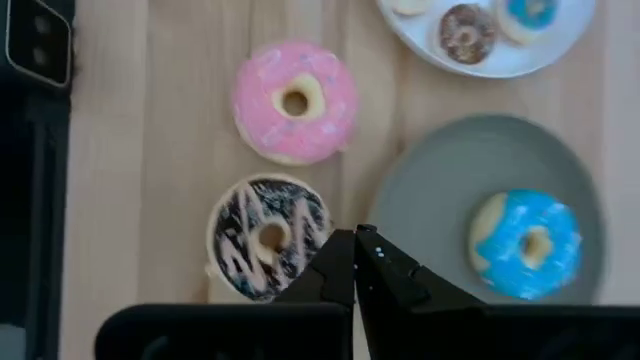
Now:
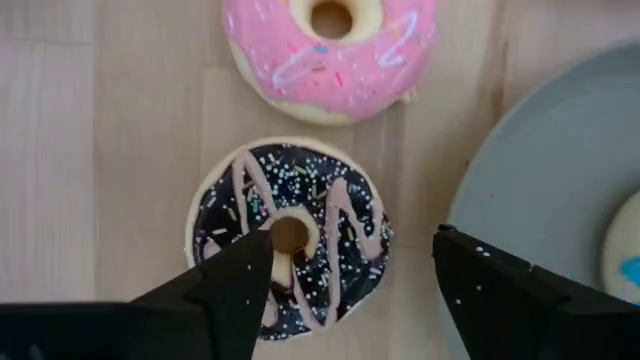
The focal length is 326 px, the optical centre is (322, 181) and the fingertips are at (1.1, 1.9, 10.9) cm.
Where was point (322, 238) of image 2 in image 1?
[292, 234]
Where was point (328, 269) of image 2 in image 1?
[296, 253]
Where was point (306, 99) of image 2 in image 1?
[281, 152]
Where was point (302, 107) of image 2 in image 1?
[279, 157]
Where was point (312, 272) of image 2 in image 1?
[287, 255]
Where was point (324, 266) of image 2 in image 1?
[294, 251]
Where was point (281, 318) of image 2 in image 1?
[268, 284]
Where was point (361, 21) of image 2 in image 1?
[313, 106]
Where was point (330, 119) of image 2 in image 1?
[296, 163]
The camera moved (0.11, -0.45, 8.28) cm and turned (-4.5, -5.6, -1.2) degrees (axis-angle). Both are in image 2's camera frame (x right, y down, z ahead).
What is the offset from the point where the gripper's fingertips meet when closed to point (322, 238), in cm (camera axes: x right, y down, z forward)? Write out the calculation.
In image 1: (292, 234)
Lens distortion: small
With the camera's turn undone = (292, 234) rotated by (4.5, 5.6, 1.2) degrees = (323, 208)
Parallax in y = 208 - 238 = -30 px
Pixels from centre = 208 - 181 = 27 px
Depth = (focal length * move down - pixels from centre * move ahead) / parallax = (326 * (-0.45) - 27 * 8.28) / (-30) = (-146.7 - 223.56) / (-30) = -370.26 / (-30) = 12.3 cm
Right of the camera = (x - centre x) * depth / focal length = (322 - 322) * 12.3 / 326 = 0.0 cm
Down from the camera = (y - centre y) * depth / focal length = (238 - 181) * 12.3 / 326 = 2.2 cm
Offset = (right, down, depth) - fingertips = (0.0, 2.2, 12.3) - (1.1, 1.9, 10.9) = (-1.1, 0.3, 1.4) cm
Would the fingertips close on that exact spot? maybe
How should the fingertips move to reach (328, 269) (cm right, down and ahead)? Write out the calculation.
In image 1: (296, 253)
Lens distortion: small
With the camera's turn undone = (296, 253) rotated by (4.5, 5.6, 1.2) degrees = (327, 226)
Parallax in y = 226 - 269 = -43 px
Pixels from centre = 226 - 181 = 45 px
Depth = (focal length * move down - pixels from centre * move ahead) / parallax = (326 * (-0.45) - 45 * 8.28) / (-43) = (-146.7 - 372.6) / (-43) = -519.3 / (-43) = 12.1 cm
Right of the camera = (x - centre x) * depth / focal length = (328 - 322) * 12.1 / 326 = 0.2 cm
Down from the camera = (y - centre y) * depth / focal length = (269 - 181) * 12.1 / 326 = 3.3 cm
Offset = (right, down, depth) - fingertips = (0.2, 3.3, 12.1) - (1.1, 1.9, 10.9) = (-0.9, 1.4, 1.2) cm
Would the fingertips close on that exact spot? maybe
